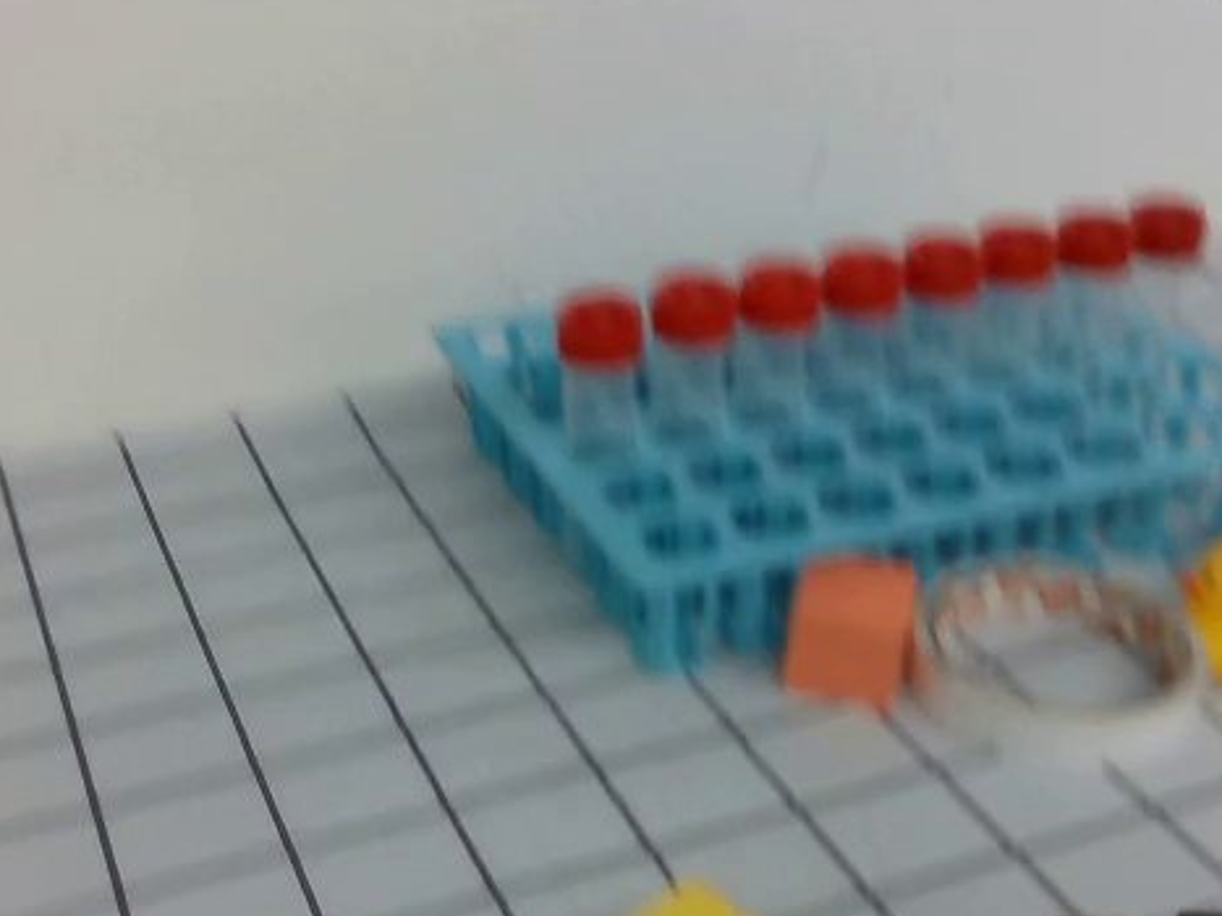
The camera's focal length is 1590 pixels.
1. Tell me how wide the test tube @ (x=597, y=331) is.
0.9 inches
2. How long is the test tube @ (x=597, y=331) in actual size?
2.1 inches
